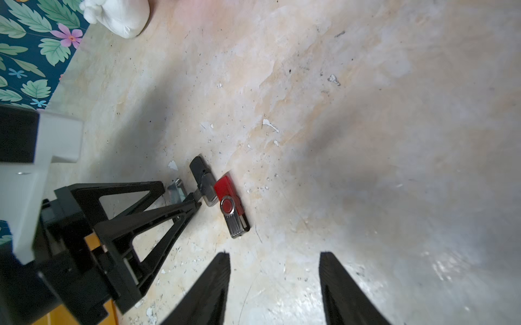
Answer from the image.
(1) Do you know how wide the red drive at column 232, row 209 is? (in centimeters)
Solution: That'd be about 2.0 cm.
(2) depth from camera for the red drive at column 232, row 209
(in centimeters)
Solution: About 17.2 cm from the camera.
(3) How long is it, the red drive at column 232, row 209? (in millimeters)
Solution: It measures roughly 55 mm.
